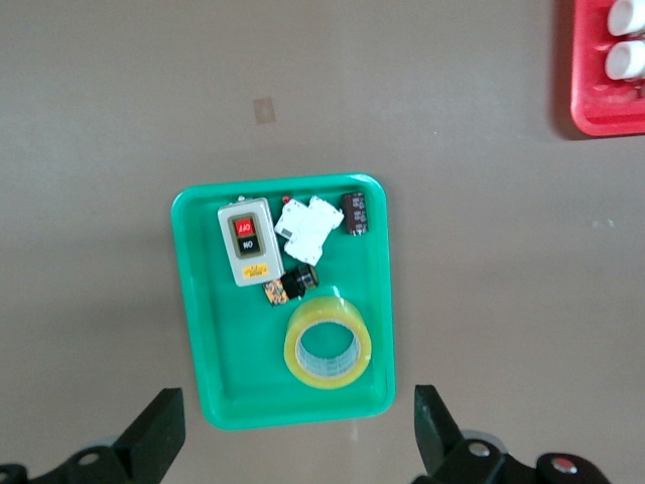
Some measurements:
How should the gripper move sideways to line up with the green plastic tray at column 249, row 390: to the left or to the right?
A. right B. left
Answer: B
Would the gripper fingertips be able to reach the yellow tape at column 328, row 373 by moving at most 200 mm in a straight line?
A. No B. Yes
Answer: A
